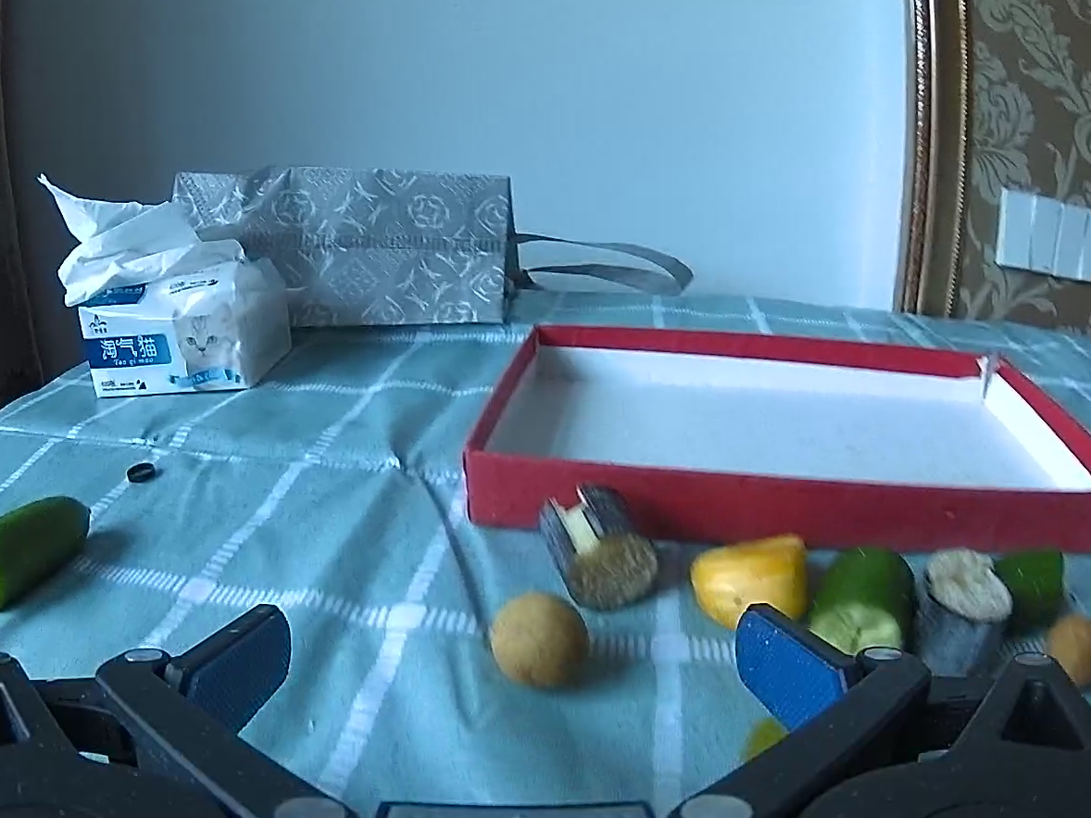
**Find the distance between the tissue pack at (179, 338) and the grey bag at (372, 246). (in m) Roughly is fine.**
Around 0.18 meters.

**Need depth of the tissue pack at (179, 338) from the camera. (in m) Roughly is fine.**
Around 0.42 meters.

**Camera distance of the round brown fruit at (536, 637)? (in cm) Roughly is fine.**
Around 20 centimeters.

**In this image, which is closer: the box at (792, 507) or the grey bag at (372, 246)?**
The box.

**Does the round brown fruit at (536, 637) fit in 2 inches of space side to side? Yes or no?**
Yes.

